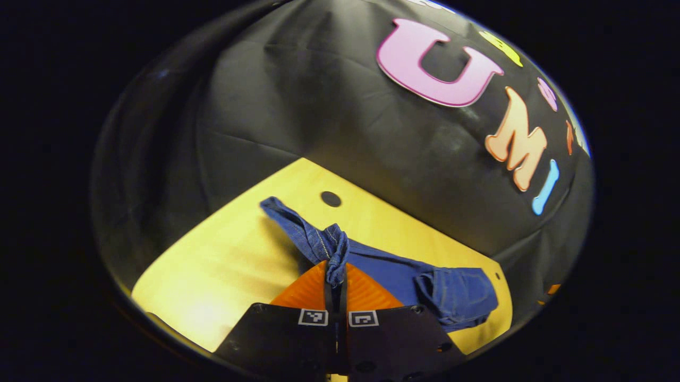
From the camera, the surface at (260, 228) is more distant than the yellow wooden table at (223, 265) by 6.9 cm.
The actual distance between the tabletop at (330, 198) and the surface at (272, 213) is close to 18.2 cm.
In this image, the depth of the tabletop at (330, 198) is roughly 34.9 cm.
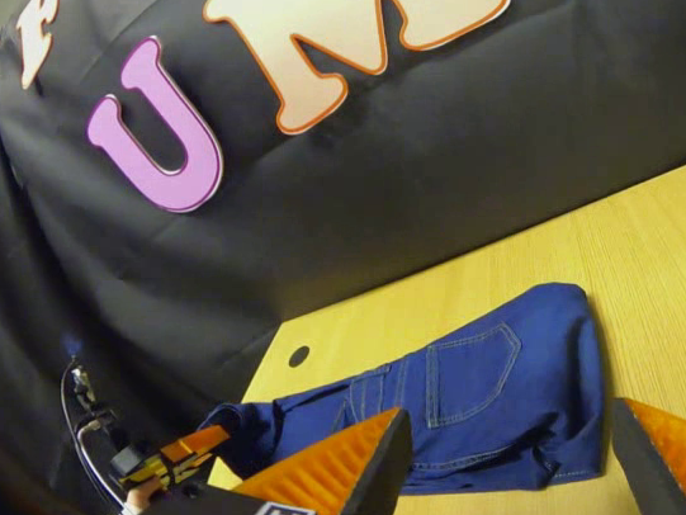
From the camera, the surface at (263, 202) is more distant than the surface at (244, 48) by 15.8 cm.
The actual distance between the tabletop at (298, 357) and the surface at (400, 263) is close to 27.5 cm.
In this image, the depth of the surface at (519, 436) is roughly 28.7 cm.
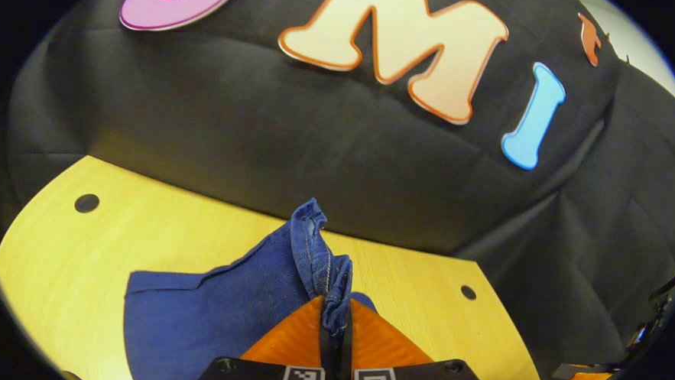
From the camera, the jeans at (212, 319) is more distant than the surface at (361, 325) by 10.0 cm.
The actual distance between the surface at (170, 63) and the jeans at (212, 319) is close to 42.0 cm.
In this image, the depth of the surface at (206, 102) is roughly 32.6 cm.
